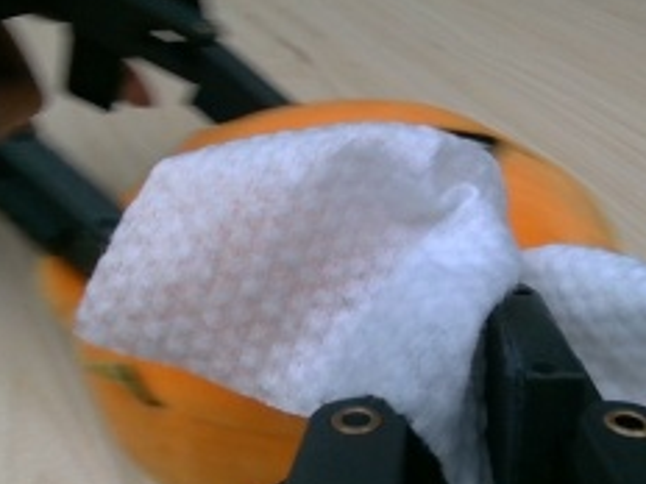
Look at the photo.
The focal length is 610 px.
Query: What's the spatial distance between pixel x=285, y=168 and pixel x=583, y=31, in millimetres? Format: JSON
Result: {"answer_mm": 388}
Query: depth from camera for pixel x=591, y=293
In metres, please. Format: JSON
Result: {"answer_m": 0.095}
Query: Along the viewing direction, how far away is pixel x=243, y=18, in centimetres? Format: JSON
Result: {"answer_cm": 44.1}
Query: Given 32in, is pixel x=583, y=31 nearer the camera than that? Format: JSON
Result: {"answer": true}
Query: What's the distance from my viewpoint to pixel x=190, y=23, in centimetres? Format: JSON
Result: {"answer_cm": 18.3}
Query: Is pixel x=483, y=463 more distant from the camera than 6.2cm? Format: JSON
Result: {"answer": true}
